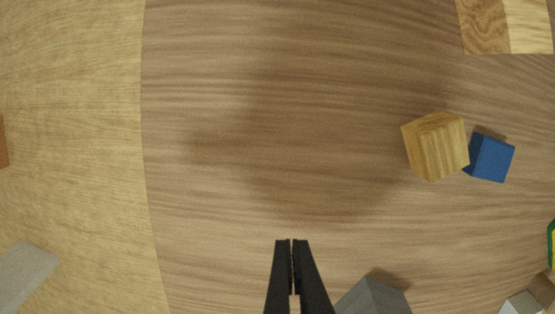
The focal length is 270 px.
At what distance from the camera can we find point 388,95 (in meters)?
0.114

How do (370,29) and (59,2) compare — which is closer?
(370,29)

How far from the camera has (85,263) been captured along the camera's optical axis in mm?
1067

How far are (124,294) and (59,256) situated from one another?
45.5cm

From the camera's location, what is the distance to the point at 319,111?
11.8 cm

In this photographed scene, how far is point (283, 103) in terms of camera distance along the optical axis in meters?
0.117

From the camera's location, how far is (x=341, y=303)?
14.7 centimetres

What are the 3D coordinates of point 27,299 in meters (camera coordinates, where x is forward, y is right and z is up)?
(1.298, -2.133, -1.218)

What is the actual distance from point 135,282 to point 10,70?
1239mm

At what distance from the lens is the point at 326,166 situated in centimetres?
12.5

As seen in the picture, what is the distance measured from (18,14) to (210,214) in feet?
4.904

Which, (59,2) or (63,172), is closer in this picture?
(59,2)

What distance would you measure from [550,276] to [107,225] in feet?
4.408

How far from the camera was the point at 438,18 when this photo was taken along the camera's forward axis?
0.333ft

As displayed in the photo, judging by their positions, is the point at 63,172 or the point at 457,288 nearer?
the point at 457,288

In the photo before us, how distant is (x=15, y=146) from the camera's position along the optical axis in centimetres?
88.6

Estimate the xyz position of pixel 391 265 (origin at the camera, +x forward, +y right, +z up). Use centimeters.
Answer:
(14.3, 6.9, -6.6)
